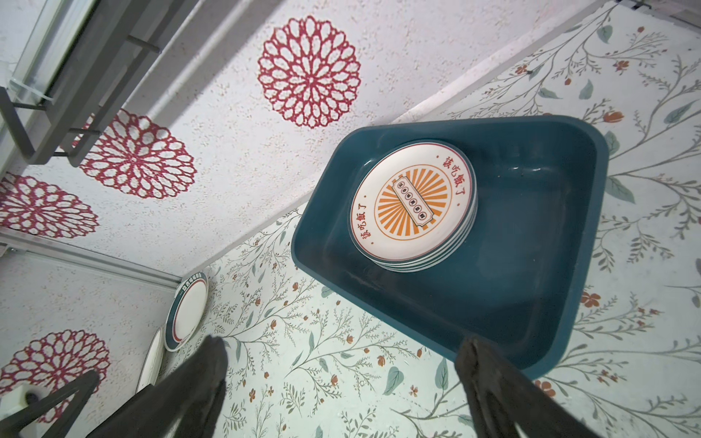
tool tip to the top plate located at (410, 207), distance please
=> approximately 25.8cm
